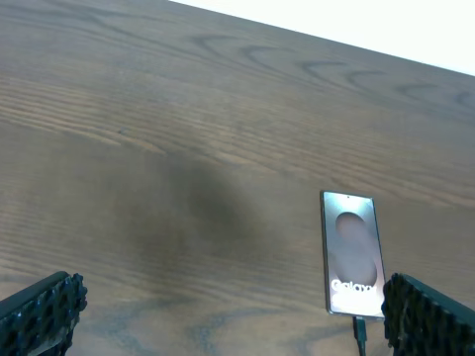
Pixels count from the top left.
How big is the gap between the gripper tips and the phone at pixel (353, 262)? Answer: 35.1 cm
